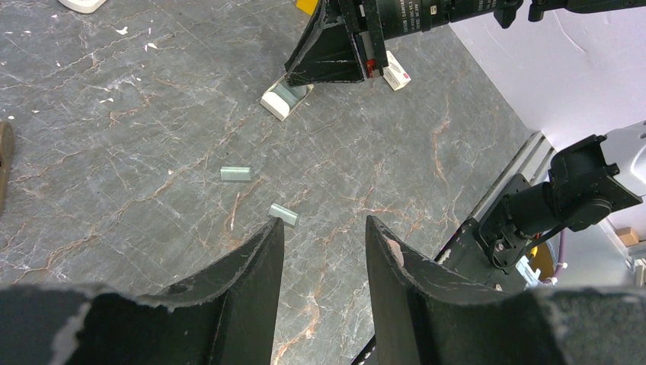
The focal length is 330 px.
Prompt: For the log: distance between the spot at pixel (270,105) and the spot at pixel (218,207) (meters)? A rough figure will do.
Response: 0.12 m

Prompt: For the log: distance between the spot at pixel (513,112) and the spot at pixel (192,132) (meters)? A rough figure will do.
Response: 0.62 m

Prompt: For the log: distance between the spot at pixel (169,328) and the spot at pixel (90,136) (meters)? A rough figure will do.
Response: 0.25 m

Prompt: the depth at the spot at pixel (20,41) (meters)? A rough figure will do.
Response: 0.24 m

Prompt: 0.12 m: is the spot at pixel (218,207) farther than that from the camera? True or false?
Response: True

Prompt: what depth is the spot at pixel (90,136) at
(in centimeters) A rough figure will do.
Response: 24 cm

